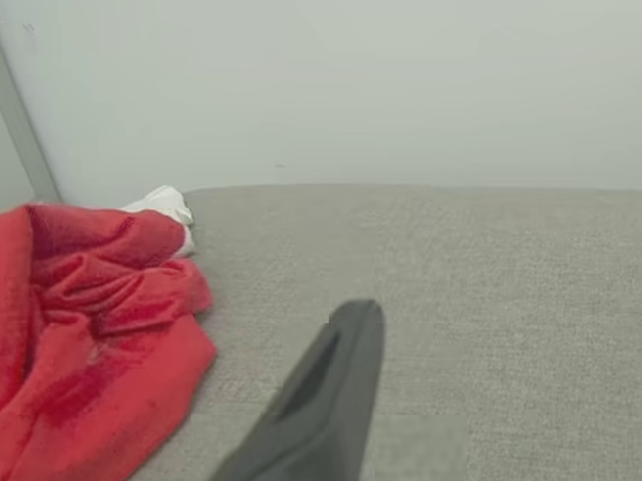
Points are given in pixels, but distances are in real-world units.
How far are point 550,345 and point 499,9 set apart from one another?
16.05 inches

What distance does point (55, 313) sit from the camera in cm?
34.5

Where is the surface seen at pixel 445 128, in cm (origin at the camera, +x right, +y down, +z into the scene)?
(11.9, -11.2, 69.5)

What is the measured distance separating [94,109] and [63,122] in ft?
0.154

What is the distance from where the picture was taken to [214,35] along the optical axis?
0.750 meters

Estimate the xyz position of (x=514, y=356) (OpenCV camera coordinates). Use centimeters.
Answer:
(8.3, 5.2, 30.4)

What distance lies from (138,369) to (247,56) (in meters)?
0.478

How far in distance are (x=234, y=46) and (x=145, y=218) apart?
390 millimetres

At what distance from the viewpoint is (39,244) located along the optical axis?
0.362 m

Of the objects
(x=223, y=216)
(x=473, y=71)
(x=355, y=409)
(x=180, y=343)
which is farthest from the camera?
(x=473, y=71)

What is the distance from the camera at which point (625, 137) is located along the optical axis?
2.034 ft

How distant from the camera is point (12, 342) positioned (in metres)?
0.315

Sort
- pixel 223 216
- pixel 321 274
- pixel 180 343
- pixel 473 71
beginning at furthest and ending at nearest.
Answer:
1. pixel 473 71
2. pixel 223 216
3. pixel 321 274
4. pixel 180 343

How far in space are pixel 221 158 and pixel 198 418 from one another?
531mm

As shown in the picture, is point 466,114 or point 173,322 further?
point 466,114

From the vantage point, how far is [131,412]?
304 millimetres

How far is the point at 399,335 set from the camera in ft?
1.113

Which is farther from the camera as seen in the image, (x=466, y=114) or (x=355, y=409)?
(x=466, y=114)

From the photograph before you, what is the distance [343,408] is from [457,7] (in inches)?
23.82

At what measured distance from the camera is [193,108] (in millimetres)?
804

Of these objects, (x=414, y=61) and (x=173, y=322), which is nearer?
(x=173, y=322)

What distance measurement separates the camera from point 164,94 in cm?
80.9

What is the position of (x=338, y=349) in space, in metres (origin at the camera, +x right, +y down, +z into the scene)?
(0.002, 0.014, 0.096)
